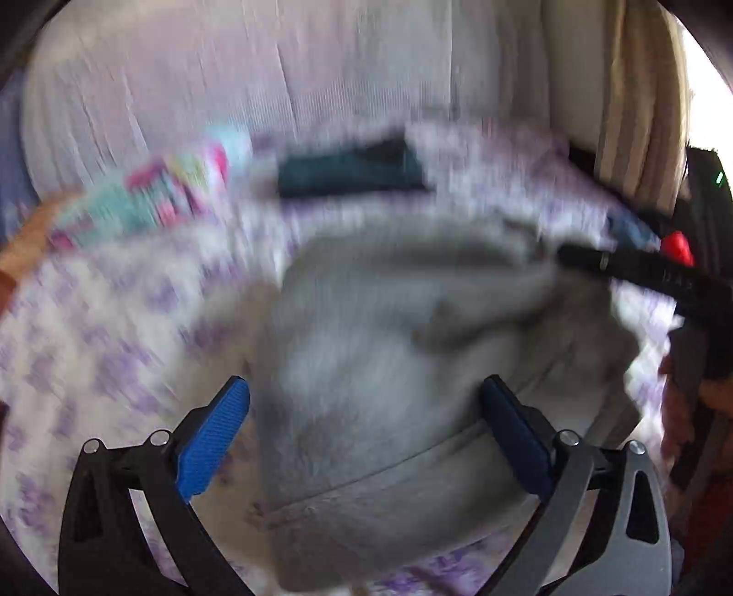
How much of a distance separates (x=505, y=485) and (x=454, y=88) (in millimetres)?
900

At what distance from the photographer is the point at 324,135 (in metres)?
0.653

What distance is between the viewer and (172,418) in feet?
0.464

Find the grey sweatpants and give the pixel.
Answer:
[390, 367]

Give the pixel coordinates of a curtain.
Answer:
(642, 92)

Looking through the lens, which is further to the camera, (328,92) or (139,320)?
(328,92)

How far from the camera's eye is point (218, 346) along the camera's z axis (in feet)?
0.666

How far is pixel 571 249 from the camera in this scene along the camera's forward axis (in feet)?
0.438

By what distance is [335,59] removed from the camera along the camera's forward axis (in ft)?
1.813

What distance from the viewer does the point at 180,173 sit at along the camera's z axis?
34.6cm

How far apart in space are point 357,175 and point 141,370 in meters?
0.412

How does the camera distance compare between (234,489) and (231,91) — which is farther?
(231,91)

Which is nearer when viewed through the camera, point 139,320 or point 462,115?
point 139,320

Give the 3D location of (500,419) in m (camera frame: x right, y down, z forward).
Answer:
(0.051, 0.044, 0.089)

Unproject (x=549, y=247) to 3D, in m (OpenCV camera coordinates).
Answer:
(0.118, -0.034, 0.148)

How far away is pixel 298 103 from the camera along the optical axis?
63.4 centimetres

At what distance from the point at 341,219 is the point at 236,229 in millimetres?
150

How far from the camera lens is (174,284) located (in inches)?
9.59

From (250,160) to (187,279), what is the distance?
1.790ft
